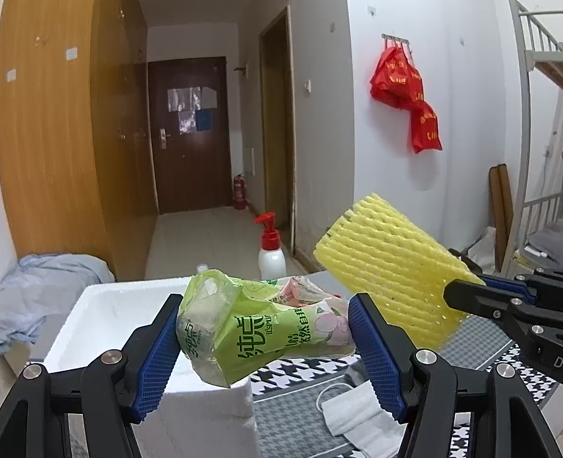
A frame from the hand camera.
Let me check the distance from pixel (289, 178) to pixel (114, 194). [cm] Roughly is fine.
~157 centimetres.
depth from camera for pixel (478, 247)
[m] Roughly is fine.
~1.81 metres.
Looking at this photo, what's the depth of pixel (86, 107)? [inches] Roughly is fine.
~41 inches.
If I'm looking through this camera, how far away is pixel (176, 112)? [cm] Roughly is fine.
~340 centimetres.
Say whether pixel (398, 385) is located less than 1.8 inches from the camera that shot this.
No.
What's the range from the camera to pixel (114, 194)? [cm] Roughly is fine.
~148 centimetres.
